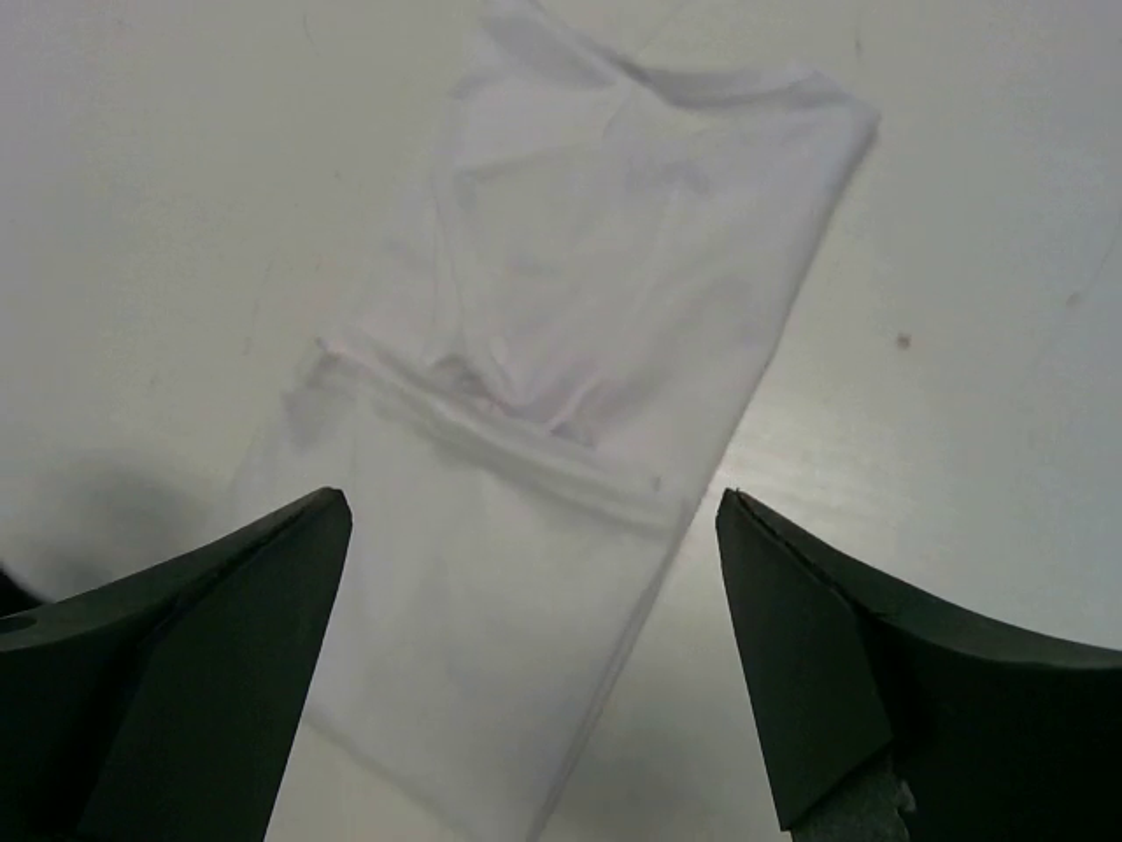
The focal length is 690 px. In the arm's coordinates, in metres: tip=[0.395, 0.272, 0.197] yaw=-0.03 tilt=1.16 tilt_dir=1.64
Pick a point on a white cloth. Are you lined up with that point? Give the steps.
White cloth: at (523, 411)
Where the gripper would land if it went straight down: (626, 566)
Error right in the picture ≈ -0.051 m
Error up in the picture ≈ 0.076 m
Picture right, in the arm's axes = (cos(yaw), sin(yaw)) = (cos(-0.03), sin(-0.03)) = (1.000, -0.030)
Picture up, in the arm's axes = (-sin(yaw), cos(yaw)) = (0.030, 1.000)
Move = error right · picture right + error up · picture up = -0.051 · (1.000, -0.030) + 0.076 · (0.030, 1.000) = (-0.049, 0.078) m
Goal = tip + move = (0.395, 0.272) + (-0.049, 0.078) = (0.346, 0.350) m
Length of the move = √((-0.049)² + 0.078²) = 0.092 m
Lined up (within 0.02 m)? 0.092 ≥ 0.02, so no
